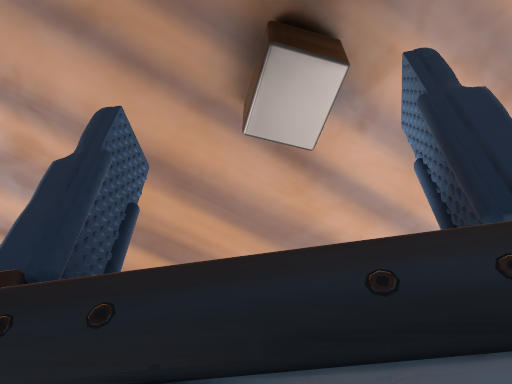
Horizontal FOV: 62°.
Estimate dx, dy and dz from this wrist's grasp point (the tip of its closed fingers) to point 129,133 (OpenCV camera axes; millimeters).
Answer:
(-48, 7, 1)

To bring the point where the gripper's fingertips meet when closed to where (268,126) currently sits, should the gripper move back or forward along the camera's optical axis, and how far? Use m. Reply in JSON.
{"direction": "forward", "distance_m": 0.040}

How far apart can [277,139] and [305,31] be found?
0.159ft

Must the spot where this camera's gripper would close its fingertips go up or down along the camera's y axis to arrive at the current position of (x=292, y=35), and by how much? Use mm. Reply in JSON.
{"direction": "up", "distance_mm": 38}

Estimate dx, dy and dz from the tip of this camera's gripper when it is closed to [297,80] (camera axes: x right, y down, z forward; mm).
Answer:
(15, -19, 26)

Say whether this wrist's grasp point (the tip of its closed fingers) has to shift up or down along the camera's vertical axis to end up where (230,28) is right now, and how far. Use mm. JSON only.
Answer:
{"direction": "up", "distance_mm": 46}

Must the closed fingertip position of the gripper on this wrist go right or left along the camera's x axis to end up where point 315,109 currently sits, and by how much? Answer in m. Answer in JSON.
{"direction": "right", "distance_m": 0.023}

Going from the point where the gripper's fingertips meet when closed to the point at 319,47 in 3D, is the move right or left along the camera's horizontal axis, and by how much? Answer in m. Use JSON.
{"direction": "right", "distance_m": 0.024}

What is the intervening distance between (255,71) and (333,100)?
1.49 inches

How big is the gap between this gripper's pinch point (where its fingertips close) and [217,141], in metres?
0.08

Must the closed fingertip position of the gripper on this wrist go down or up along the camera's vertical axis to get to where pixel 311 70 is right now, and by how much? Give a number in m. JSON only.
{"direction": "up", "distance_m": 0.022}

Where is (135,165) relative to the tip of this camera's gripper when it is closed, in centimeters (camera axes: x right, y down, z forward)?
(-4.6, 1.8, 0.2)

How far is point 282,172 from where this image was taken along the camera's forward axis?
242 millimetres

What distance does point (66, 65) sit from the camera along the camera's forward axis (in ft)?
0.67

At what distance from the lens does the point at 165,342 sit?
61 mm

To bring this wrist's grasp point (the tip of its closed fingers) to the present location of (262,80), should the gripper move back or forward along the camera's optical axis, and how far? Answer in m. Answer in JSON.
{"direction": "forward", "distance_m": 0.026}

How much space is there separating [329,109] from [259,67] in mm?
35

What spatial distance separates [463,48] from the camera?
0.643 ft

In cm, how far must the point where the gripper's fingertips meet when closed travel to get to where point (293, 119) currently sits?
4.0

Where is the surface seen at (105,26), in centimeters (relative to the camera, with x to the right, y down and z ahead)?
(-6.7, -7.4, 19.1)
